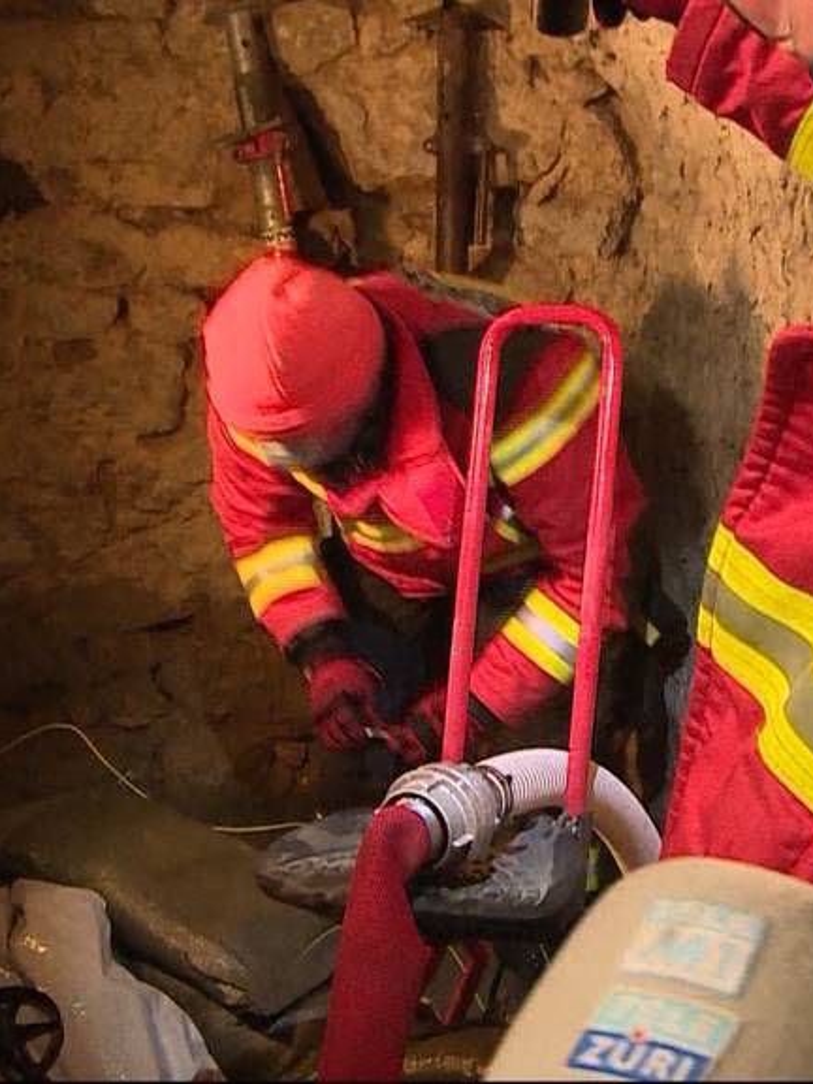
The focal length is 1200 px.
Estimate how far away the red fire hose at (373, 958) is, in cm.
74.2
